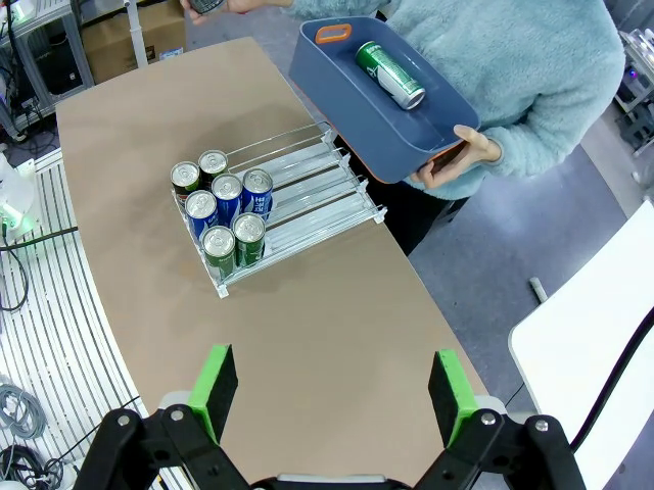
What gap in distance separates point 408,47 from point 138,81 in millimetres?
686

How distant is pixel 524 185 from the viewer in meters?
2.172

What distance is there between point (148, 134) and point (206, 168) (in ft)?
0.914

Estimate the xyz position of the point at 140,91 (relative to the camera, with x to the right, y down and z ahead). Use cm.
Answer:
(-47.3, -41.4, 79.2)

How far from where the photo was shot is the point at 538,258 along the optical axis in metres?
1.973

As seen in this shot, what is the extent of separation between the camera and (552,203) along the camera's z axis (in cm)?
217.2

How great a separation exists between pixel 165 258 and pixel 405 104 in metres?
0.520

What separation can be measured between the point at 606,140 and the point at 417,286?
3.407 metres

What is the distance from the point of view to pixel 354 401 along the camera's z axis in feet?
2.080

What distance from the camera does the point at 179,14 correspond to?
5.316 feet

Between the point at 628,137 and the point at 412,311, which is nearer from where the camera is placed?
the point at 412,311

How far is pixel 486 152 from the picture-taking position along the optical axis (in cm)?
52.1

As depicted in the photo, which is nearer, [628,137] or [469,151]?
[469,151]

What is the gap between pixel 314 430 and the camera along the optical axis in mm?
603

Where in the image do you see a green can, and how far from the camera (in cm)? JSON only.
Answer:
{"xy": [388, 75], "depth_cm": 56.2}

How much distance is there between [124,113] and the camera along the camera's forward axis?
2.494ft

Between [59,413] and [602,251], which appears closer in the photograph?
[59,413]

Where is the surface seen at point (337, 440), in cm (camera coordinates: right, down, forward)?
(2.1, 33.6, 60.4)
